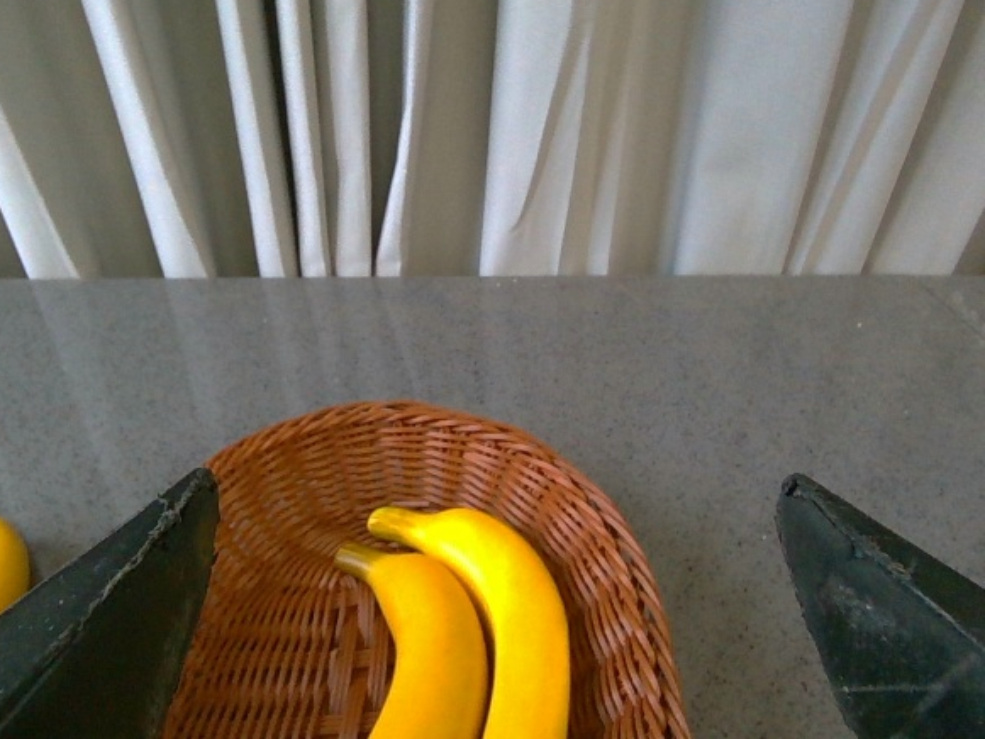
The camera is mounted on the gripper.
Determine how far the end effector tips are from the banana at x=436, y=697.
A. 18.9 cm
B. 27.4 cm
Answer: A
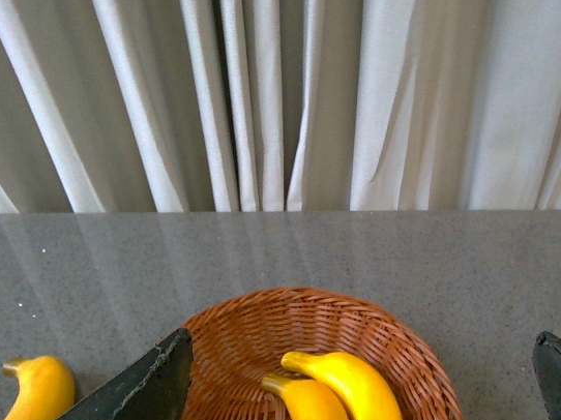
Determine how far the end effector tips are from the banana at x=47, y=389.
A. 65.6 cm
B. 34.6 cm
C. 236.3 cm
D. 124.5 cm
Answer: B
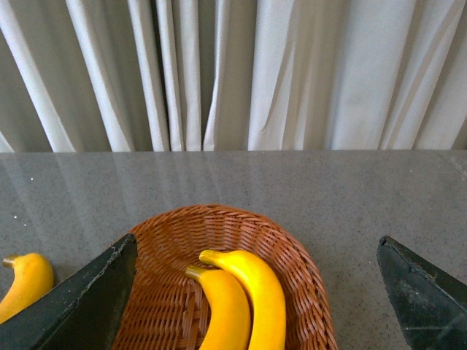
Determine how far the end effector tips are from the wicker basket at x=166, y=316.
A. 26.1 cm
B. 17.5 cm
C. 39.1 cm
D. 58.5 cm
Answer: A
